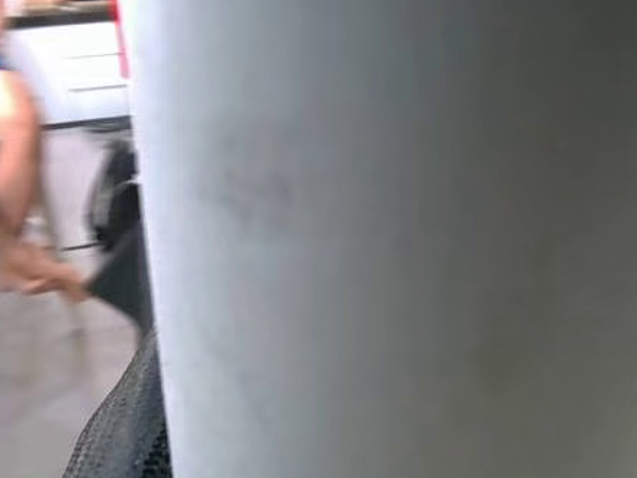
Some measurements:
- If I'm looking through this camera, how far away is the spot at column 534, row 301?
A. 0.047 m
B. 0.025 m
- A
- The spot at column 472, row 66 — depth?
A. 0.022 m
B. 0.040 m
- B
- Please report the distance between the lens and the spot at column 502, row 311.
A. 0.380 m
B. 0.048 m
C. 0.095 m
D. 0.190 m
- B
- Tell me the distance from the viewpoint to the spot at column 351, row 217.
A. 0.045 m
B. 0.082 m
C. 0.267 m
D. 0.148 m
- A
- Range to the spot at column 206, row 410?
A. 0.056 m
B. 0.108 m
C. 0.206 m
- A
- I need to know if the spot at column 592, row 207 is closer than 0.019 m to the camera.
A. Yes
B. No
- B
